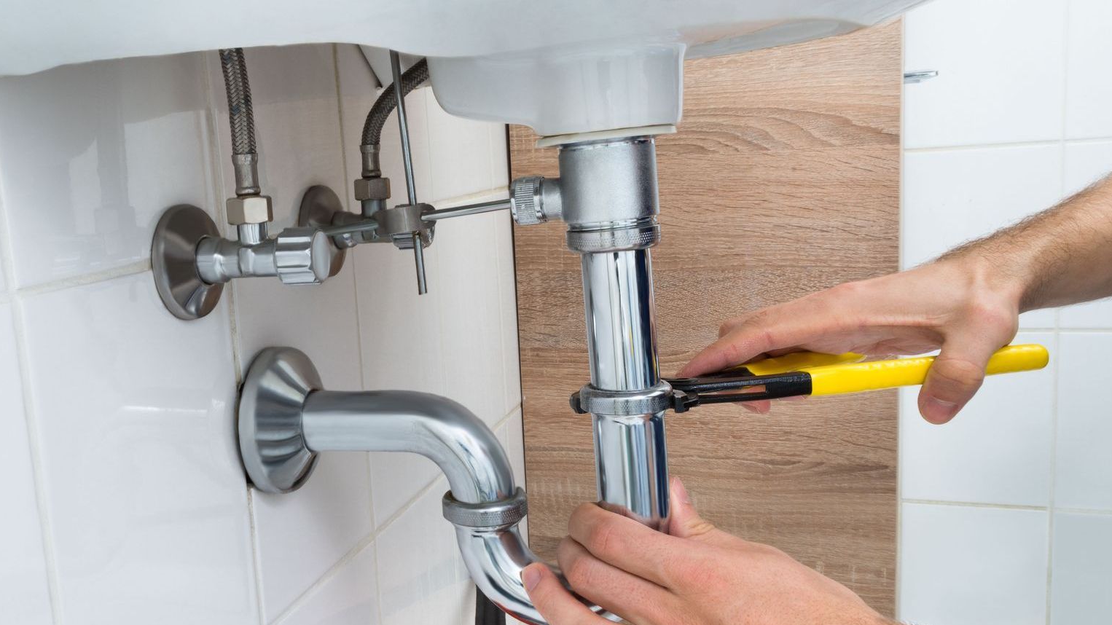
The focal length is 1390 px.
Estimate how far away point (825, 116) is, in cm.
121.1
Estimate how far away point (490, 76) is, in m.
0.630
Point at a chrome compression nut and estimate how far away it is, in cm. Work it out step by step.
Position in the image: (622, 401)
Endpoints: (570, 402), (671, 399)
Size in the image = sqrt((671 - 570)^2 + (402 - 399)^2) = 101 px
True size ≈ 5.0 cm
Depth = focal length * true size / size in the image = 1390 * 5.0 / 101 = 68.8 cm
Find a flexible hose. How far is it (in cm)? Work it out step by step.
Position in the image: (239, 100)
Endpoints: (230, 49), (247, 153)
Size in the image = sqrt((247 - 230)^2 + (153 - 49)^2) = 105 px
True size ≈ 5.3 cm
Depth = focal length * true size / size in the image = 1390 * 5.3 / 105 = 70.2 cm
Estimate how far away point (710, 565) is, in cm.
66.0
